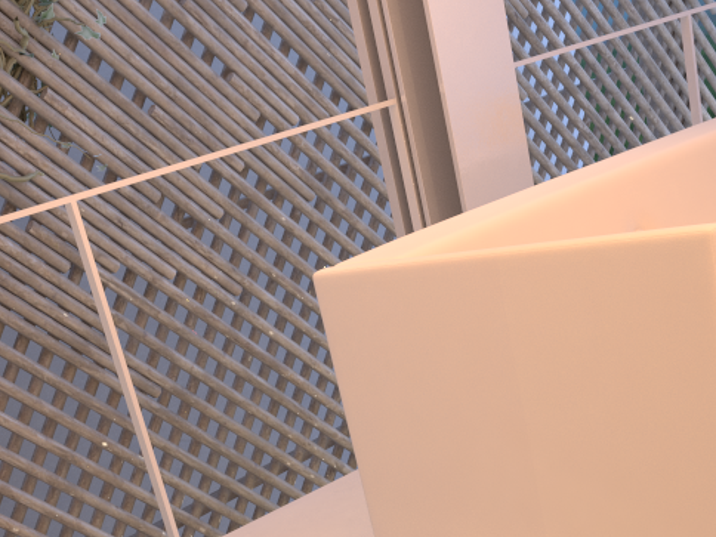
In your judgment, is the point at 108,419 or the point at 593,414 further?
the point at 108,419

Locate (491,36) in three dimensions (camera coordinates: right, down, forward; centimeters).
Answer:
(19, -31, 194)

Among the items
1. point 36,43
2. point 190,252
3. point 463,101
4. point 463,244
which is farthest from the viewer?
point 190,252

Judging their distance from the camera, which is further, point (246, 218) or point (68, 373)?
point (246, 218)

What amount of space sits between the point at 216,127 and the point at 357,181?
213 cm

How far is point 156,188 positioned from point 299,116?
1.97 feet

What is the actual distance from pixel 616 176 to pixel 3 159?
1992mm

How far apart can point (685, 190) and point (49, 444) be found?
2.00m

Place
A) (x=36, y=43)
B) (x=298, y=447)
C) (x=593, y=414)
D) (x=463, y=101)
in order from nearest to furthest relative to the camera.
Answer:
(x=593, y=414) < (x=463, y=101) < (x=36, y=43) < (x=298, y=447)

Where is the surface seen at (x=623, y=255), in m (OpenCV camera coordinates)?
(0.22, -0.01, 1.07)

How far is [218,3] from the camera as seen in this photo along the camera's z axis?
3705 millimetres

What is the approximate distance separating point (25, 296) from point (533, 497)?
217cm

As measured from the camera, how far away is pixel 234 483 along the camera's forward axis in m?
3.56

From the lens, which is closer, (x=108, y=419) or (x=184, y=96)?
(x=108, y=419)

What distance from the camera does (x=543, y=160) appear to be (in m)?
4.78

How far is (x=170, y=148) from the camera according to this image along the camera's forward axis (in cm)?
354

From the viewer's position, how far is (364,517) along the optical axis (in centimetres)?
162

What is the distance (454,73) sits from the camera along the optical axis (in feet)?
6.21

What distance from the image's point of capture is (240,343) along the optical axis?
11.9ft

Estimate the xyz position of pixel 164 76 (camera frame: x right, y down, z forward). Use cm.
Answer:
(-53, -49, 355)

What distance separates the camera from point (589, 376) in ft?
3.69

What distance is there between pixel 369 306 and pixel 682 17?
1313 mm

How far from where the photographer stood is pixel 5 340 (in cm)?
457
